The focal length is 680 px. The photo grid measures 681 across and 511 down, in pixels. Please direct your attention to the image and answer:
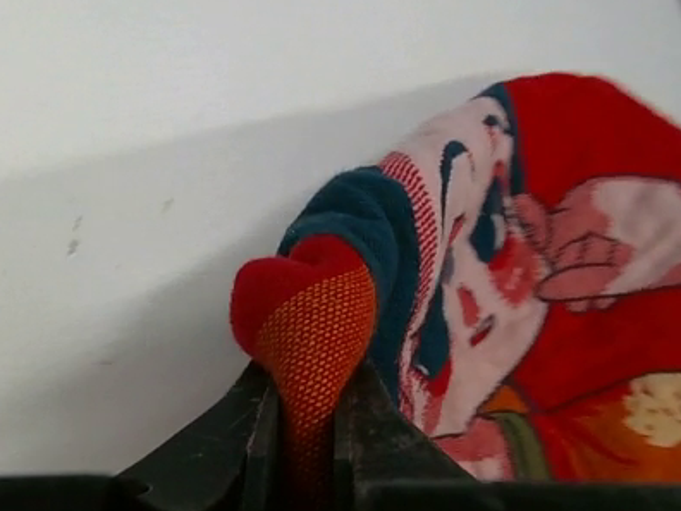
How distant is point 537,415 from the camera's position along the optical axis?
0.299m

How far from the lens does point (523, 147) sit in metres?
0.333

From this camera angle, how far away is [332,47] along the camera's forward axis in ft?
1.120

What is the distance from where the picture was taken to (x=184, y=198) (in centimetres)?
29.2

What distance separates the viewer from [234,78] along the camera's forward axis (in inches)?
12.42

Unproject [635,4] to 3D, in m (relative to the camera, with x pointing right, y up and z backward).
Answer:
(0.193, 0.164, -0.444)

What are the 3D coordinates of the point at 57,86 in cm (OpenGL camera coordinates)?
(-11.8, 7.0, -28.2)

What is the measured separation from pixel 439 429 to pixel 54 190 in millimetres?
184

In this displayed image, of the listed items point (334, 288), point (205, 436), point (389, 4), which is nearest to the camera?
point (205, 436)

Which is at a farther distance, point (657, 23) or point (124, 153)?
point (657, 23)

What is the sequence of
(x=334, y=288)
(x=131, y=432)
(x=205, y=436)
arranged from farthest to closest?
(x=131, y=432), (x=334, y=288), (x=205, y=436)

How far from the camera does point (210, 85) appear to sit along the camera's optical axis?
31.0 cm

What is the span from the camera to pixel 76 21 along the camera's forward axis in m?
0.291

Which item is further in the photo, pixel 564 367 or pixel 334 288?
pixel 564 367

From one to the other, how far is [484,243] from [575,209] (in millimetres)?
59

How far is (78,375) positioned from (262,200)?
10.8cm

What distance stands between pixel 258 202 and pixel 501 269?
11.5 centimetres

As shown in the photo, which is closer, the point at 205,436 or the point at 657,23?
the point at 205,436

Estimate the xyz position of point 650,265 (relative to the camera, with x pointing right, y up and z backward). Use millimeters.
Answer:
(147, -5, -317)

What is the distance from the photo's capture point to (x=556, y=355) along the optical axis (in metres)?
0.313

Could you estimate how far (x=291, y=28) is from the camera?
1.096 feet

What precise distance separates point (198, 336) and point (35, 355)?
0.063m
